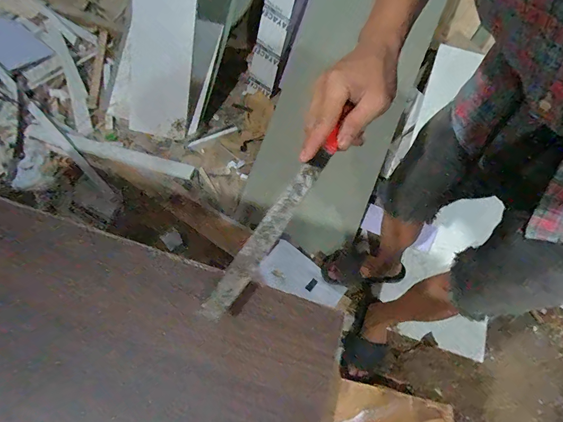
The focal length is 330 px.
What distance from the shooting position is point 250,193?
120.8 centimetres

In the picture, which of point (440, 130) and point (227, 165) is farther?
point (227, 165)

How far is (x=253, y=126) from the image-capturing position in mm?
1477

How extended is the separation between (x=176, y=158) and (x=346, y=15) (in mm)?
953

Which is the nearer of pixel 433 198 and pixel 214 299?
pixel 214 299

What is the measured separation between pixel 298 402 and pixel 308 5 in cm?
144.3

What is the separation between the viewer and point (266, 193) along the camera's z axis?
1.24 metres

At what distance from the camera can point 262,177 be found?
1243mm

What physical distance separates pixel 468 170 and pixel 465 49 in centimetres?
95.5

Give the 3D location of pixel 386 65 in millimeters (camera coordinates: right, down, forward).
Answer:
(109, -151, 339)

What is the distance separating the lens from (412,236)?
88.5cm

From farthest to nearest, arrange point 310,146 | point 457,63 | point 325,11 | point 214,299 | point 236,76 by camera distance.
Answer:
point 236,76 > point 325,11 > point 457,63 > point 310,146 > point 214,299

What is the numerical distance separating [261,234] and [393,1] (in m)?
0.28

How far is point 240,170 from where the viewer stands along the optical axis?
135.9 cm

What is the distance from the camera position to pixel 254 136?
4.854ft

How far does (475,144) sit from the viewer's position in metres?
0.49

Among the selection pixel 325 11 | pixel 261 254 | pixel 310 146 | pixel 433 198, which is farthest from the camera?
pixel 325 11

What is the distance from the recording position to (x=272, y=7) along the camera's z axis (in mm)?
1322

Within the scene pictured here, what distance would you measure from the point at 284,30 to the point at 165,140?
2.201 feet

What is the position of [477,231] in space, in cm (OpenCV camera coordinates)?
(65.1, 6.8, 109.0)

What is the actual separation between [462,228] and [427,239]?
11.7 centimetres

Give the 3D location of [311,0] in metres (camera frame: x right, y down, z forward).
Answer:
(0.118, -0.845, 1.309)

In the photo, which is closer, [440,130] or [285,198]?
[285,198]
